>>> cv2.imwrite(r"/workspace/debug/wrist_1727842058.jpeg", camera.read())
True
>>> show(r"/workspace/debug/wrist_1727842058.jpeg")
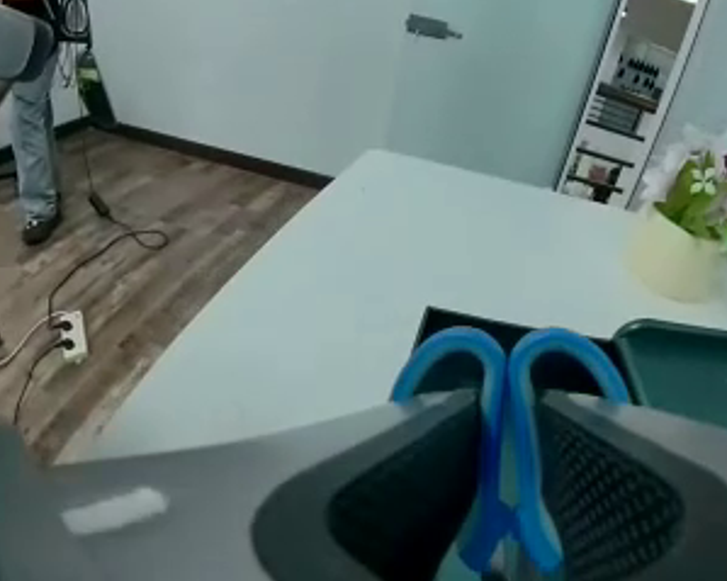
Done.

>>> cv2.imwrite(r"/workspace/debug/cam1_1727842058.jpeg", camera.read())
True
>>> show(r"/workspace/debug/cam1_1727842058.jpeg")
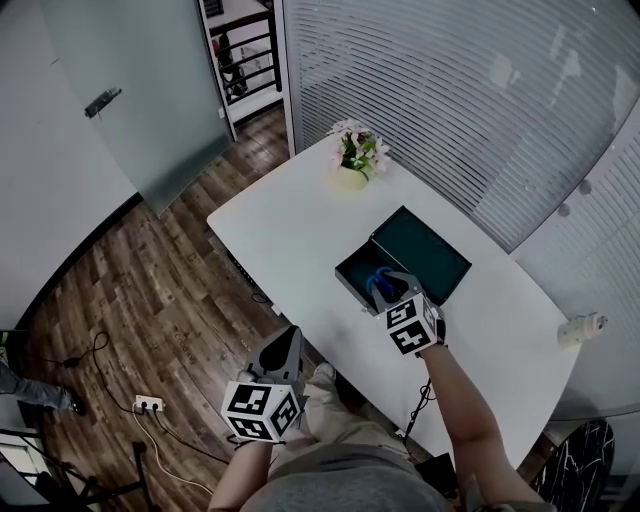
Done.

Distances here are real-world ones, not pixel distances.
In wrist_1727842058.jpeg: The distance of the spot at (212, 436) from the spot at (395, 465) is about 17.5 cm.
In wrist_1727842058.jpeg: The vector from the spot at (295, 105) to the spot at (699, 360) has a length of 219.2 cm.
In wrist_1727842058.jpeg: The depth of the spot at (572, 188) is 195.4 cm.
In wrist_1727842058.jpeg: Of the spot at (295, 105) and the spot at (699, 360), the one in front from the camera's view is the spot at (699, 360).
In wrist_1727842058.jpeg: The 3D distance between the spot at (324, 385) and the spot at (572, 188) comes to 223.9 cm.
